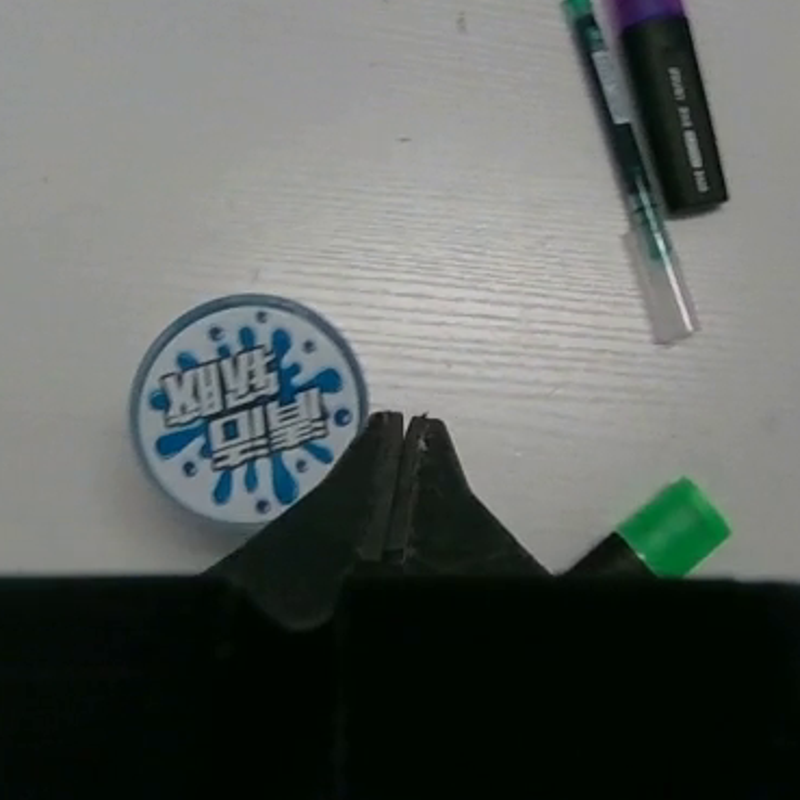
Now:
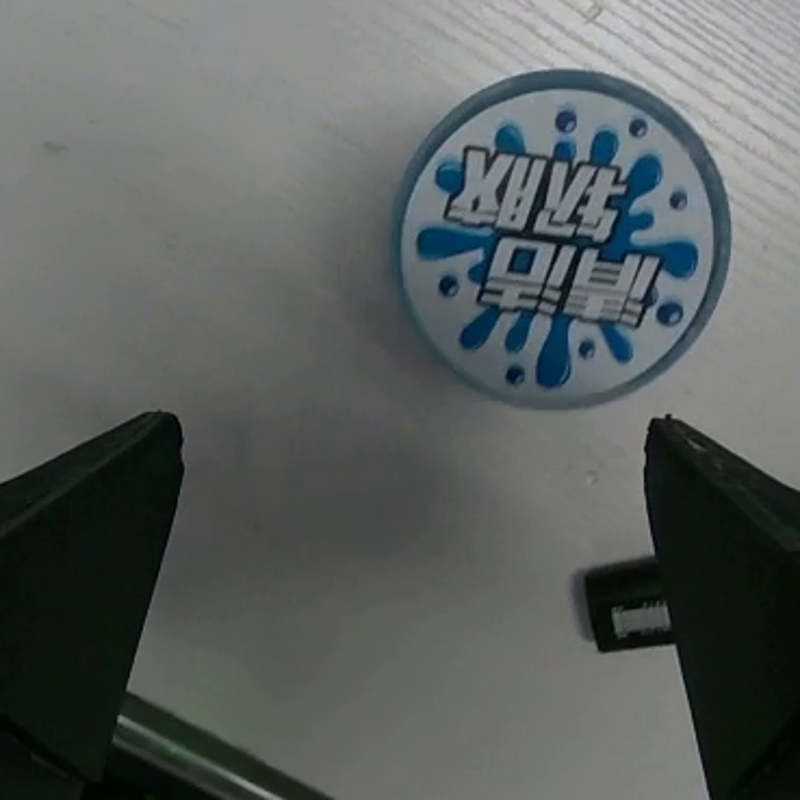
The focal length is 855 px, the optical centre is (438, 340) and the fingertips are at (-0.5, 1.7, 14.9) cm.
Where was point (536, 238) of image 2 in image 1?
[232, 411]
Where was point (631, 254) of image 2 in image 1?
[298, 392]
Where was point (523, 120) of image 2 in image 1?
[189, 345]
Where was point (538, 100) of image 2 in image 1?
[193, 329]
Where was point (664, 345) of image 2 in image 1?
[350, 438]
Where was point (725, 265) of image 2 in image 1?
[360, 371]
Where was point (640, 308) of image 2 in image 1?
[322, 423]
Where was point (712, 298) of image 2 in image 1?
[364, 394]
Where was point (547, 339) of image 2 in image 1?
[272, 471]
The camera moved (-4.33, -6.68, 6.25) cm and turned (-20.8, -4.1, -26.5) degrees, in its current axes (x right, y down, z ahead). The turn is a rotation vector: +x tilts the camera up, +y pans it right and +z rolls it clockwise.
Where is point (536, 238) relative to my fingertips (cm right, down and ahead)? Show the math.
In image 1: (232, 411)
Lens distortion: small
Without the rotation = (232, 411) rotated by (20.8, 4.1, 26.5) degrees = (348, 15)
Parallax in y = 15 - 238 = -223 px
Pixels from centre = 15 - 340 = -325 px
Depth = (focal length · move down - pixels from centre · move ahead) / parallax = (855 · (-6.68) - (-325) · 6.25) / (-223) = (-5711.4 - (-2031.25)) / (-223) = -3680.15 / (-223) = 16.5 cm
Right of the camera = (x - centre x) · depth / focal length = (536 - 438) · 16.5 / 855 = 1.9 cm
Down from the camera = (y - centre y) · depth / focal length = (238 - 340) · 16.5 / 855 = -2.0 cm
Offset = (right, down, depth) - fingertips = (1.9, -2.0, 16.5) - (-0.5, 1.7, 14.9) = (2.4, -3.7, 1.6) cm
Would the fingertips close on that exact spot? no
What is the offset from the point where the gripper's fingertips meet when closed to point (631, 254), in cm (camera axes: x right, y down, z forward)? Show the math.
In image 1: (298, 392)
Lens distortion: small
Without the rotation = (298, 392) rotated by (20.8, 4.1, 26.5) degrees = (417, 27)
Parallax in y = 27 - 254 = -227 px
Pixels from centre = 27 - 340 = -313 px
Depth = (focal length · move down - pixels from centre · move ahead) / parallax = (855 · (-6.68) - (-313) · 6.25) / (-227) = (-5711.4 - (-1956.25)) / (-227) = -3755.15 / (-227) = 16.5 cm
Right of the camera = (x - centre x) · depth / focal length = (631 - 438) · 16.5 / 855 = 3.7 cm
Down from the camera = (y - centre y) · depth / focal length = (254 - 340) · 16.5 / 855 = -1.7 cm
Offset = (right, down, depth) - fingertips = (3.7, -1.7, 16.5) - (-0.5, 1.7, 14.9) = (4.2, -3.4, 1.6) cm
Would the fingertips close on that exact spot? no
